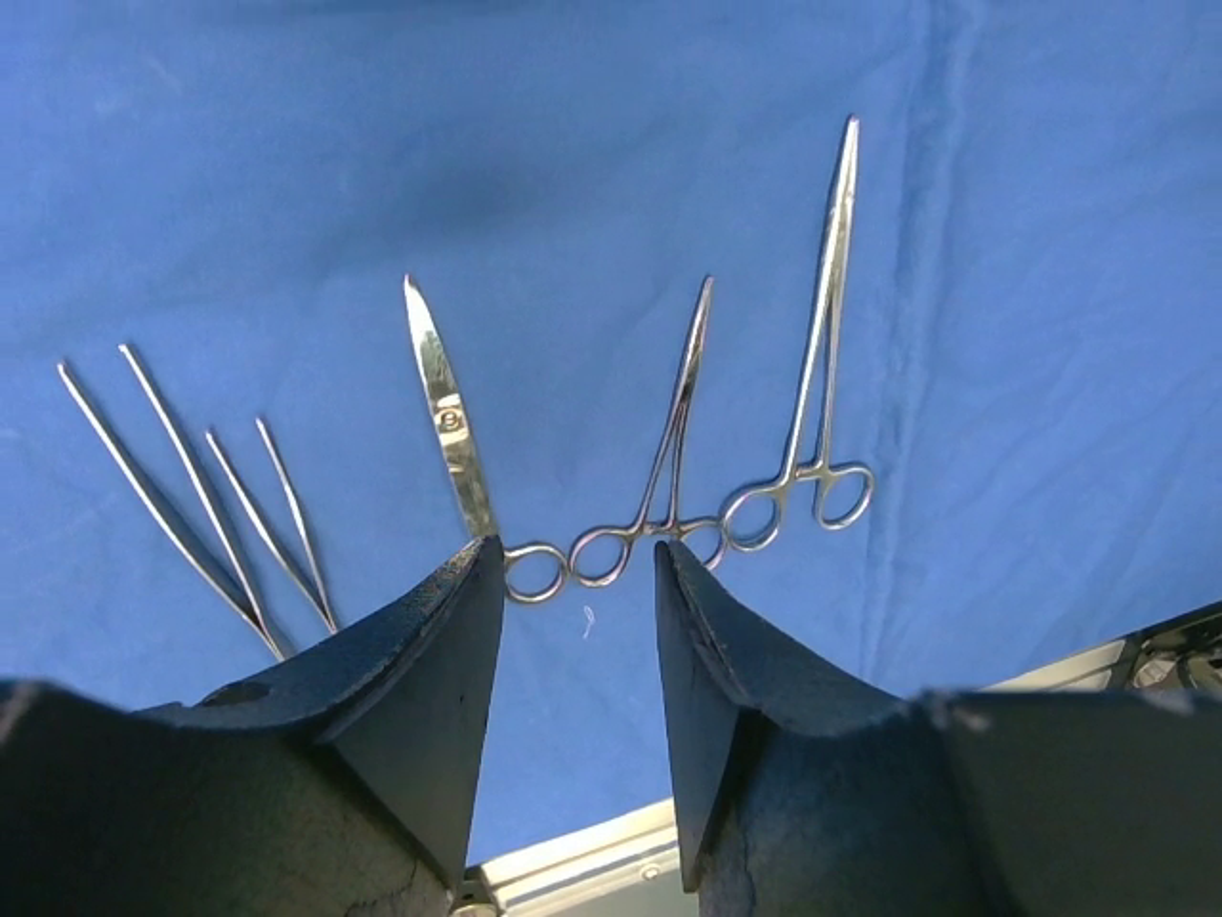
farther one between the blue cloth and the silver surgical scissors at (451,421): The silver surgical scissors.
